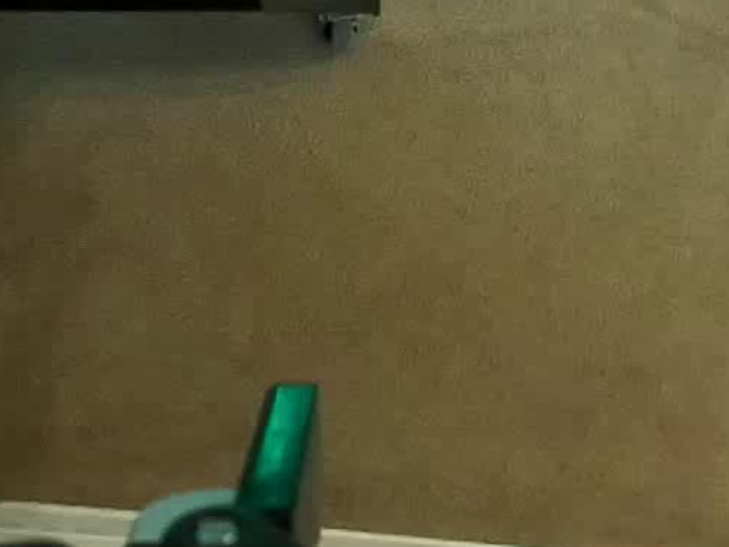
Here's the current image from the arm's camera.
Give an estimate of the distance between the spot at pixel (609, 420) and the tan floor @ (571, 257). Tell me briefly.
Answer: Straight line: 17.0 cm.
the tan floor @ (571, 257) further than 80 cm from cam
(yes/no)
Answer: yes
Along the viewing direction, how far away is the spot at pixel (651, 411)? Tell me briefly.
Answer: About 107.8 cm from the camera.
How far away does the spot at pixel (6, 89) sit from the point where this was shot? Answer in a sentence.
Answer: That's 93.7 cm.
